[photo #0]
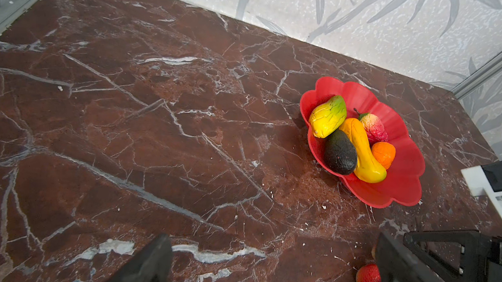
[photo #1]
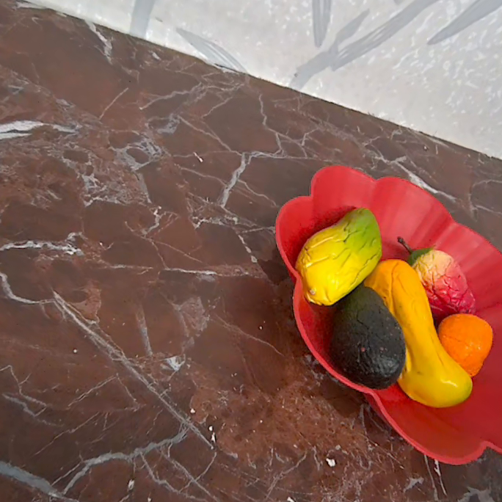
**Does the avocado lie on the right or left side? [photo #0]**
right

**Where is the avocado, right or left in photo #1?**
right

